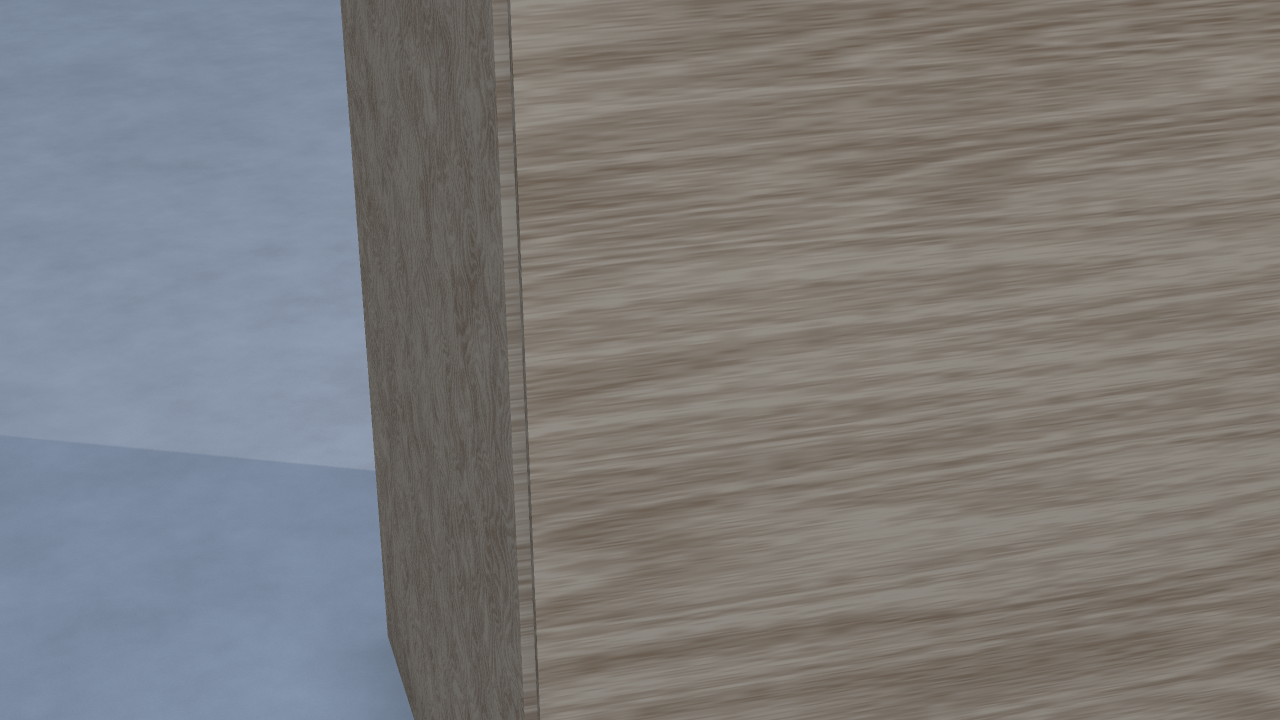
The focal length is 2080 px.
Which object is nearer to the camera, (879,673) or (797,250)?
(797,250)

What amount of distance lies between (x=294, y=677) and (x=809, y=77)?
0.445 meters

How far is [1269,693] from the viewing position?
63.9 centimetres

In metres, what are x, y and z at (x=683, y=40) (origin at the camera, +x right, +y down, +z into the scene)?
(0.011, -0.078, 0.507)

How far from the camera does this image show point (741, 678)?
58.4cm

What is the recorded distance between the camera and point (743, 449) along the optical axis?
556 millimetres

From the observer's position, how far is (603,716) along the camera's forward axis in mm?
577

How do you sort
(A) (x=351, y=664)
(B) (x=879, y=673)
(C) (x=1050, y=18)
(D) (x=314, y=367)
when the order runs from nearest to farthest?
1. (C) (x=1050, y=18)
2. (B) (x=879, y=673)
3. (A) (x=351, y=664)
4. (D) (x=314, y=367)

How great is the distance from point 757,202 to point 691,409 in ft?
0.191

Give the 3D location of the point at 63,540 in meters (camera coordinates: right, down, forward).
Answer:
(-0.273, 0.085, 0.984)

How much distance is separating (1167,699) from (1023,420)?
0.114 meters

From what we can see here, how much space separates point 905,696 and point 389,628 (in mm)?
341

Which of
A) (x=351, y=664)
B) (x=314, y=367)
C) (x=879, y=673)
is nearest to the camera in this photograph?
(x=879, y=673)

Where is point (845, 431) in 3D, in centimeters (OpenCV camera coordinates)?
(5.6, 1.9, 56.2)

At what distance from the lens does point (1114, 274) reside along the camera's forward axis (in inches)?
22.29

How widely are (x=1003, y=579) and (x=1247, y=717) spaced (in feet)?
0.346

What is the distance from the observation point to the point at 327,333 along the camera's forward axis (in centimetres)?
121.3

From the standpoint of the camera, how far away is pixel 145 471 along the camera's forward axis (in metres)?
1.050

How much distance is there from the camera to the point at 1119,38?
1.769 feet

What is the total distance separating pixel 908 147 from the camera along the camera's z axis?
21.06 inches

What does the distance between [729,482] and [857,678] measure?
0.257ft

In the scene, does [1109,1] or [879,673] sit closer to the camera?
[1109,1]
